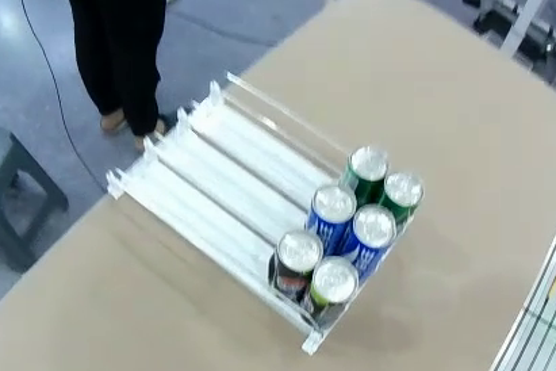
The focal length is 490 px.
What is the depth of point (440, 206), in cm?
72.6
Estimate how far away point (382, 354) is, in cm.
63.1
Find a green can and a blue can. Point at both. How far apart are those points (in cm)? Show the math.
Green can: at (363, 176), depth ≈ 57.0 cm
Blue can: at (333, 206), depth ≈ 55.0 cm
Difference across the image ≈ 5.5 cm
Depth difference = 57.0 - 55.0 = 2.0 cm
Straight-line distance = √(difference across the image² + depth difference²) = √(5.5² + 2.0²) = 5.9 cm
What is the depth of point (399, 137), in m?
0.772
